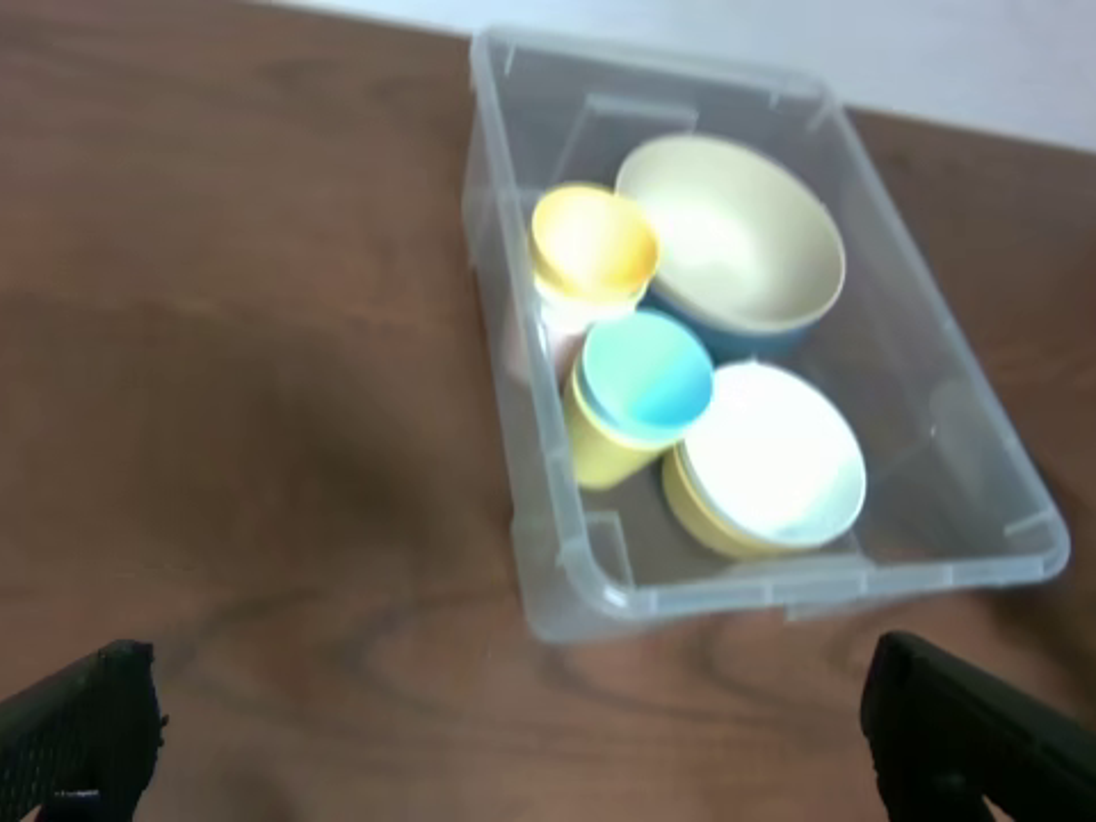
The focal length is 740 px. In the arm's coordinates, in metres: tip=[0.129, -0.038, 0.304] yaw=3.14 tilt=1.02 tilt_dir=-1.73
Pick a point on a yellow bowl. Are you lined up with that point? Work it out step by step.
Yellow bowl: at (594, 240)
Spot straight below the gripper: (327, 808)
Offset right in the picture ≈ 0.107 m
Offset up in the picture ≈ 0.278 m
Picture right, in the arm's axes = (cos(yaw), sin(yaw)) = (cos(3.14), sin(3.14)) = (-1.000, 0.002)
Picture up, in the arm's axes = (-sin(yaw), cos(yaw)) = (-0.002, -1.000)
Move = offset right × picture right + offset up × picture up = 0.107 × (-1.000, 0.002) + 0.278 × (-0.002, -1.000) = (-0.108, -0.278) m
Target = tip + move = (0.129, -0.038) + (-0.108, -0.278) = (0.021, -0.316) m
Distance to move = √((-0.108)² + (-0.278)²) = 0.298 m
Lined up (within 0.02 m)? 0.298 ≥ 0.02, so no
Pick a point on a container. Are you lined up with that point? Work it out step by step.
Container: at (960, 526)
Spot straight below the gripper: (327, 808)
Offset right in the picture ≈ 0.334 m
Offset up in the picture ≈ 0.144 m
Picture right, in the arm's axes = (cos(yaw), sin(yaw)) = (cos(3.14), sin(3.14)) = (-1.000, 0.002)
Picture up, in the arm's axes = (-sin(yaw), cos(yaw)) = (-0.002, -1.000)
Move = offset right × picture right + offset up × picture up = 0.334 × (-1.000, 0.002) + 0.144 × (-0.002, -1.000) = (-0.334, -0.143) m
Target = tip + move = (0.129, -0.038) + (-0.334, -0.143) = (-0.205, -0.181) m
Distance to move = √((-0.334)² + (-0.143)²) = 0.363 m
Lined up (within 0.02 m)? 0.363 ≥ 0.02, so no
